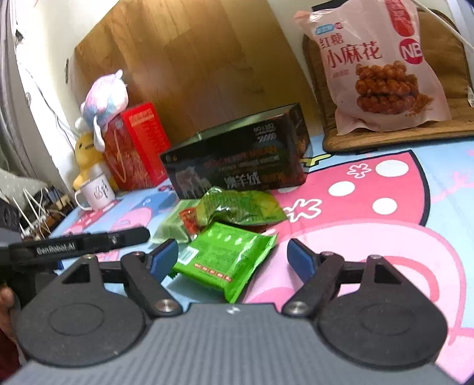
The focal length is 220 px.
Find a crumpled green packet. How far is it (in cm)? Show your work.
Location: (240, 207)
Opposite edges: (196, 206), (279, 205)
Size in the image = √((279 − 196)² + (206 − 205)²) = 83 px
True size ≈ 8.1 cm
Distance from the camera = focal length × true size ÷ size in the image = 220 × 8.1 ÷ 83 = 21.5 cm
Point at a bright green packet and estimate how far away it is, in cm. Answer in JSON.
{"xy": [228, 258], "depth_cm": 14.7}
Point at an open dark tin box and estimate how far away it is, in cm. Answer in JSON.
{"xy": [237, 160], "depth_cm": 24.9}
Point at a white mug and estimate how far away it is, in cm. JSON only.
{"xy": [95, 192], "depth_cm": 48.8}
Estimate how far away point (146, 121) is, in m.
0.455
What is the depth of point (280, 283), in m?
0.132
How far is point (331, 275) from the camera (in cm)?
7.2
